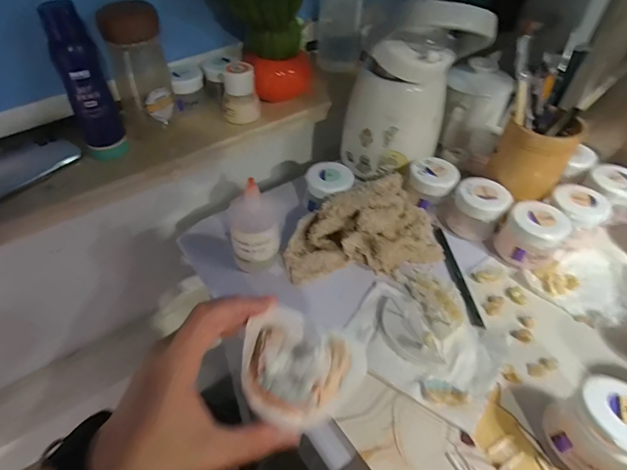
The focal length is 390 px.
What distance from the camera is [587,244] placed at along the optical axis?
0.43 meters

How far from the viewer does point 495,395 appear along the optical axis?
32.3cm

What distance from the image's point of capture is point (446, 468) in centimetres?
28.4

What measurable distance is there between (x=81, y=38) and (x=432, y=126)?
0.39m

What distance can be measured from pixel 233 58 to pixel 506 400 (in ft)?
1.62

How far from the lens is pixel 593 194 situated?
1.387 ft

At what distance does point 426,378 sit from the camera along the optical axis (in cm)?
32.6

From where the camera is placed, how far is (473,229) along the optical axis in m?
0.44

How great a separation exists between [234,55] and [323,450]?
481 mm

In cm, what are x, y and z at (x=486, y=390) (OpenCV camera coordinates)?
(13.2, 11.9, 31.8)

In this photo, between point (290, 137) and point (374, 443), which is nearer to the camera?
point (374, 443)

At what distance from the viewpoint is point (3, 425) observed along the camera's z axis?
0.54 metres

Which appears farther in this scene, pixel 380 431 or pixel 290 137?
pixel 290 137

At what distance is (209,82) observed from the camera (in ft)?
1.70

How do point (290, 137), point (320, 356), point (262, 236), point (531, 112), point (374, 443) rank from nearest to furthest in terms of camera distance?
1. point (320, 356)
2. point (374, 443)
3. point (262, 236)
4. point (531, 112)
5. point (290, 137)

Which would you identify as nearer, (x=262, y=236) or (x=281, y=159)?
(x=262, y=236)

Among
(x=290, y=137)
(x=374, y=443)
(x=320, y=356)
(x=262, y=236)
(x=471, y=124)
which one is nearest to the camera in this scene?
(x=320, y=356)

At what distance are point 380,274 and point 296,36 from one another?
1.024ft

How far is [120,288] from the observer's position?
57.3 cm

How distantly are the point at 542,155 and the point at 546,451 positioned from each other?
267mm

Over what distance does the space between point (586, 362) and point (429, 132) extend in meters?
0.28

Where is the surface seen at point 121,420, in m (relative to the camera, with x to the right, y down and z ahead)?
(-0.114, 0.110, 0.222)

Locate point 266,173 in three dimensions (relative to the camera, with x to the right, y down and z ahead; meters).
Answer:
(-0.077, -0.098, 0.623)
